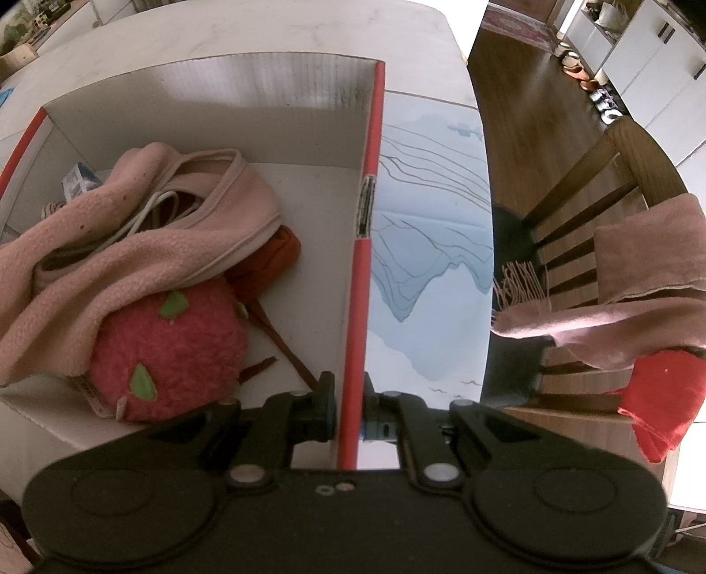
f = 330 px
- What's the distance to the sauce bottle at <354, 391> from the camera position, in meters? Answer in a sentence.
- The camera can't see the sauce bottle from here.
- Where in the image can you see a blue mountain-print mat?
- <428, 247>
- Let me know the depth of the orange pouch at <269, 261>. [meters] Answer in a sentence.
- From the lens, the orange pouch at <269, 261> is about 0.189m away.
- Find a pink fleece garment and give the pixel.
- <133, 247>
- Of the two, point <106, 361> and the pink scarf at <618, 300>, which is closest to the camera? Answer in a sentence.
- Measured from the camera, the closer of point <106, 361> and the pink scarf at <618, 300> is point <106, 361>.
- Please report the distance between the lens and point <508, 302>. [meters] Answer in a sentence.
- The distance between the lens and point <508, 302> is 0.506m.
